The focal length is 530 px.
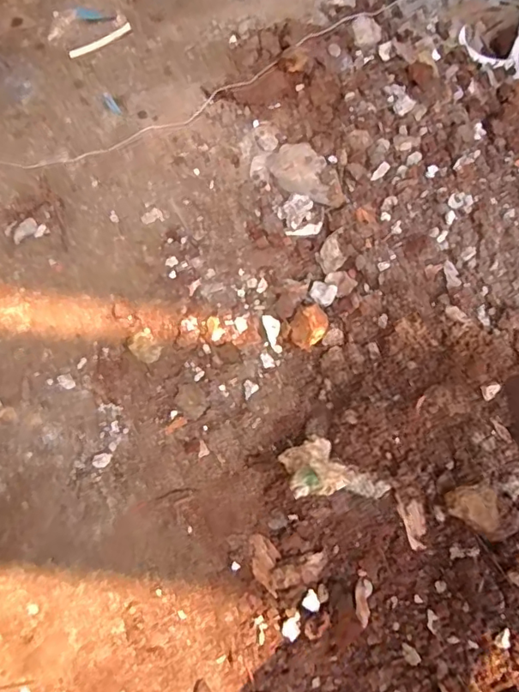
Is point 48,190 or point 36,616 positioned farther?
point 48,190

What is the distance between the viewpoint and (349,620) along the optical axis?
1.509ft

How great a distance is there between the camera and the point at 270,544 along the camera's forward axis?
0.518 m

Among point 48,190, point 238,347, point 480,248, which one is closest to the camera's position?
point 480,248

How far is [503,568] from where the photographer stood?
43.1cm

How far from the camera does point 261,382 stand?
0.573 meters

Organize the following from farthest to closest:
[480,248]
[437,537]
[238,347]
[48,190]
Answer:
[48,190], [238,347], [480,248], [437,537]

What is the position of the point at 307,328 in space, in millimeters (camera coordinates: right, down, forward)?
(52, -19, 551)

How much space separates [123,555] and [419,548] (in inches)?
11.63

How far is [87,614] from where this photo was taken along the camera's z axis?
0.540 m

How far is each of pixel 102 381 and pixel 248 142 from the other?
1.088 ft

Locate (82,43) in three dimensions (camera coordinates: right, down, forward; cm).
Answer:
(-23.0, -39.8, 68.3)

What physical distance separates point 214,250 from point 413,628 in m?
0.424

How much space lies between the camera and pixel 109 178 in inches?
26.15

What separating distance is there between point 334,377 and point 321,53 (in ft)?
1.400

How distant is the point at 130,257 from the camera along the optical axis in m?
0.634

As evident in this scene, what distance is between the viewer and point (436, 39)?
25.97 inches

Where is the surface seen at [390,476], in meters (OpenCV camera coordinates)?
(0.117, 0.114, 0.467)

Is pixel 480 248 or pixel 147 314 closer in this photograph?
pixel 480 248

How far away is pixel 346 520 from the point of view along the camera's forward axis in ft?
1.633

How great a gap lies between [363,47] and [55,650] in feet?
2.494

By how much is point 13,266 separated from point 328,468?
44.7 cm

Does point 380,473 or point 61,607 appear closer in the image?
point 380,473
